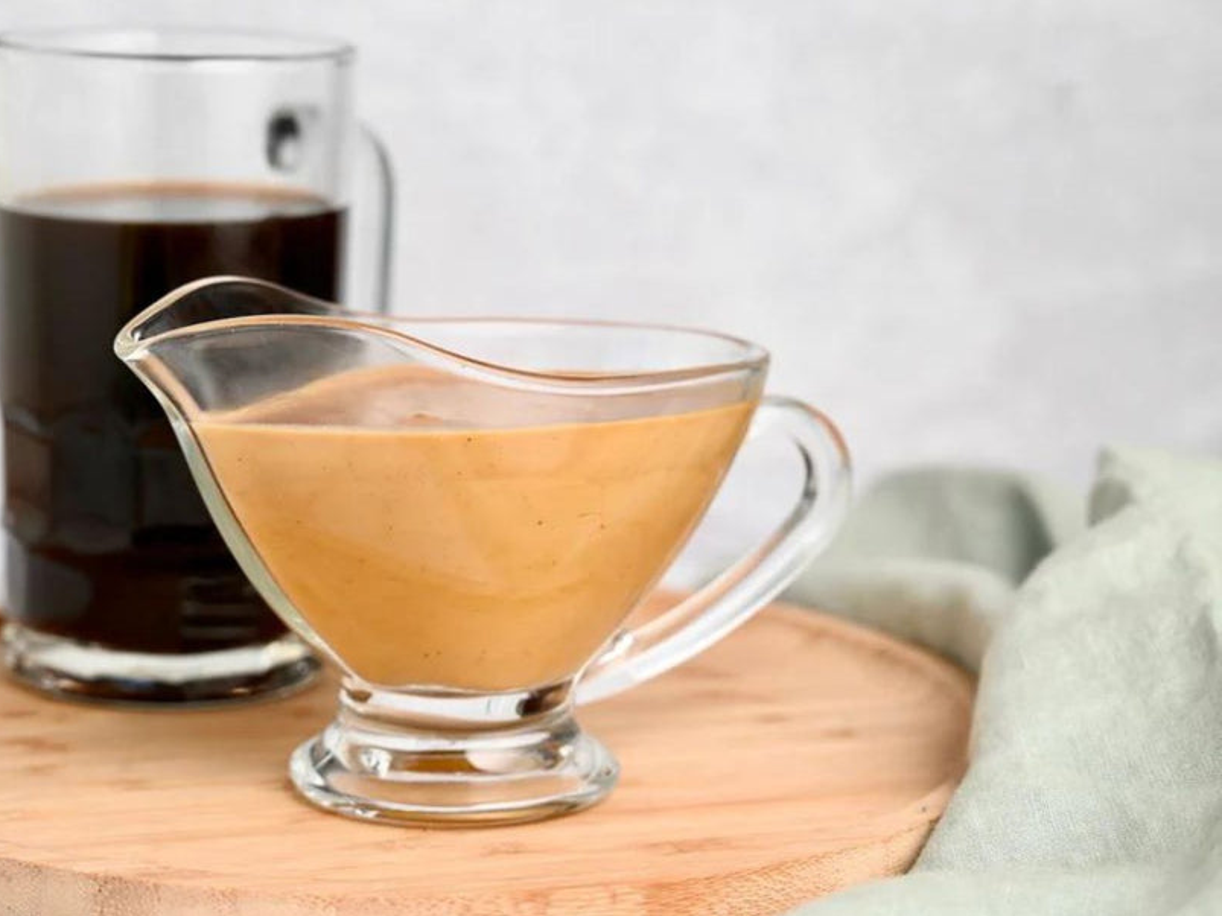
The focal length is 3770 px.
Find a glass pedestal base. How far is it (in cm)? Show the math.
Pixel: (452, 760)
Edges: (294, 760), (615, 760)
Size in pixels = 615 - 294 = 321 px
Actual size: about 7.1 cm
Depth = focal length * actual size / size in pixels = 3770 * 7.1 / 321 = 83.4 cm
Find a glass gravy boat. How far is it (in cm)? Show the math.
Pixel: (469, 521)
Edges: (114, 346), (751, 613)
Size in pixels = sqrt((751 - 114)^2 + (613 - 346)^2) = 691 px
Actual size: about 14.9 cm
Depth = focal length * actual size / size in pixels = 3770 * 14.9 / 691 = 81.3 cm
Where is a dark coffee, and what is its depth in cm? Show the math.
Pixel: (102, 417)
Edges: (102, 642), (148, 189)
Size in pixels = sqrt((148 - 102)^2 + (642 - 189)^2) = 455 px
Actual size: about 11.0 cm
Depth = focal length * actual size / size in pixels = 3770 * 11.0 / 455 = 91.1 cm
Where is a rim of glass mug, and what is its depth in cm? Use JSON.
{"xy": [169, 43], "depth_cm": 95.7}
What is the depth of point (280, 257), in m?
0.908
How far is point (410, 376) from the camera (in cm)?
82.3
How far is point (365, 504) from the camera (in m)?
0.797
